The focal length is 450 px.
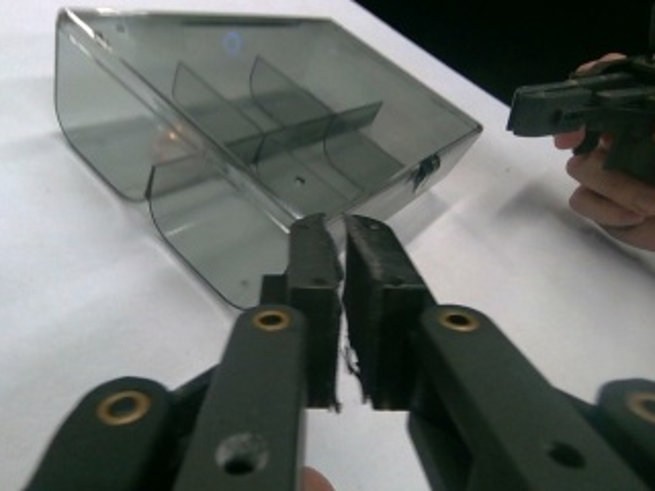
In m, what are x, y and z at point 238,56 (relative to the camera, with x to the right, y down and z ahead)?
(-0.049, -0.103, 0.237)

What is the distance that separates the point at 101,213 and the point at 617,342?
0.901 ft

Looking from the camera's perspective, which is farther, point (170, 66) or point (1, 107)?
point (170, 66)

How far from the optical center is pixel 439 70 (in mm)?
510

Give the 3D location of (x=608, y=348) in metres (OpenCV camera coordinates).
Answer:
(0.152, 0.056, 0.254)

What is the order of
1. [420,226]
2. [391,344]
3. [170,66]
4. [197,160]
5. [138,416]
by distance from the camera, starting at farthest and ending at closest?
[420,226] → [170,66] → [197,160] → [391,344] → [138,416]

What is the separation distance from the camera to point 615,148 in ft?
0.975

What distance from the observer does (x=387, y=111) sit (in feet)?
0.932

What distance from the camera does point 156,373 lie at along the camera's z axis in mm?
127

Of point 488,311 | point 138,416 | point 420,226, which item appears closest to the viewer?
point 138,416

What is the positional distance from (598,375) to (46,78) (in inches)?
12.03

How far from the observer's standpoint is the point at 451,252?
0.819 feet

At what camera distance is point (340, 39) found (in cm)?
28.2

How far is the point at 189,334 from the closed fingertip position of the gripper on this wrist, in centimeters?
6.0

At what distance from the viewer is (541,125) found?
0.843ft

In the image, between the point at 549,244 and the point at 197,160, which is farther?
the point at 549,244

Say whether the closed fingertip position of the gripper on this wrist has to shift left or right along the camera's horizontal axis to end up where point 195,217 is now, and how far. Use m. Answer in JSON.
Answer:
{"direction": "left", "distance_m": 0.045}

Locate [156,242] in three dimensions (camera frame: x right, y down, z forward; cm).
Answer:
(-6.4, -0.1, 16.1)

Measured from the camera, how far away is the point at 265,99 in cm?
27.2

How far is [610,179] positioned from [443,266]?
0.156 metres

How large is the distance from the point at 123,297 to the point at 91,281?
1.2 cm

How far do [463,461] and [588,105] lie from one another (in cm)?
25.5

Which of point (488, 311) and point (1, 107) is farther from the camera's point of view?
point (488, 311)

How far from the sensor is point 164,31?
0.187 metres

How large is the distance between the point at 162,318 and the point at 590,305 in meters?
0.251

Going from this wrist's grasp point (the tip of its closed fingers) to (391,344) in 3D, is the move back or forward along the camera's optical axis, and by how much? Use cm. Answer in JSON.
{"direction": "back", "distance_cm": 3.2}

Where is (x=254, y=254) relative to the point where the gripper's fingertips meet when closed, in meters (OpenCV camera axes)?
(-0.023, 0.001, 0.026)
